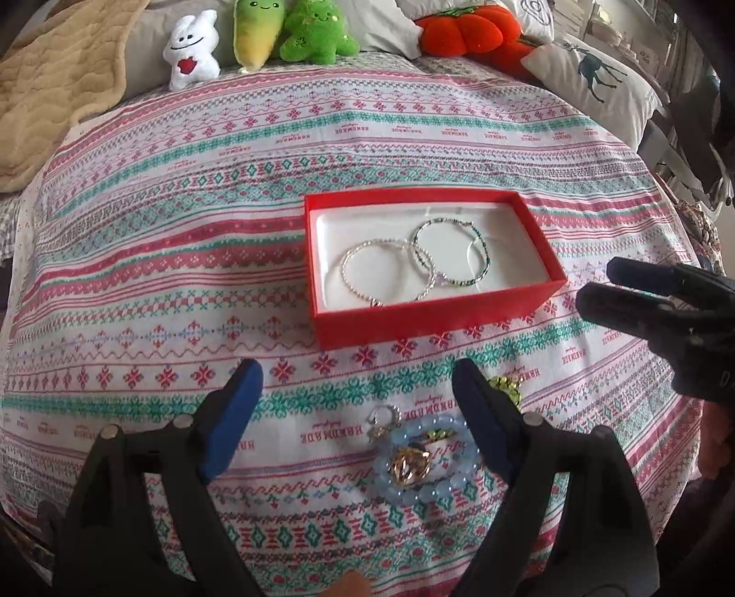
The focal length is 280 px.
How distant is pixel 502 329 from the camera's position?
0.205m

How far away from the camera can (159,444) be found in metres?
0.060

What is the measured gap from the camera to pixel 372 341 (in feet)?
0.643

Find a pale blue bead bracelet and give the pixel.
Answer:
[423,487]

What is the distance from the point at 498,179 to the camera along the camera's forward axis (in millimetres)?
293

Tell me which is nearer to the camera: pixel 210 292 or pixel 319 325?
pixel 319 325

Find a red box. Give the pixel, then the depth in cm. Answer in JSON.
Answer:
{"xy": [432, 322], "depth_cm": 18.0}

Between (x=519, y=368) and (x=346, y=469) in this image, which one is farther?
(x=519, y=368)

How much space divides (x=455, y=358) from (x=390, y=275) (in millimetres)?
77

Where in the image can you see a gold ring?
(409,464)

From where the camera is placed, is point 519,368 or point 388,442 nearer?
point 388,442

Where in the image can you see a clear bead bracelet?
(368,271)

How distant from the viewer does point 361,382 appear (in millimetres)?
182

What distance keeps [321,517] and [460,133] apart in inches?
17.42

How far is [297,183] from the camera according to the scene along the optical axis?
251 millimetres

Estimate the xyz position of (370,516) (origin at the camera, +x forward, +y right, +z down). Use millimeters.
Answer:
(137, 9, 143)

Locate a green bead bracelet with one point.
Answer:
[478, 267]

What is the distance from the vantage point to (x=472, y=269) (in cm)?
19.4

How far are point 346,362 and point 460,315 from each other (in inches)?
3.29

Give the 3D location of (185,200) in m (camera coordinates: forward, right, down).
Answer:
(0.226, -0.162, -0.086)

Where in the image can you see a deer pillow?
[597, 78]

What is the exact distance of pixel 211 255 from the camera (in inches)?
8.50

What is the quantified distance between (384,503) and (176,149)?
0.429 metres
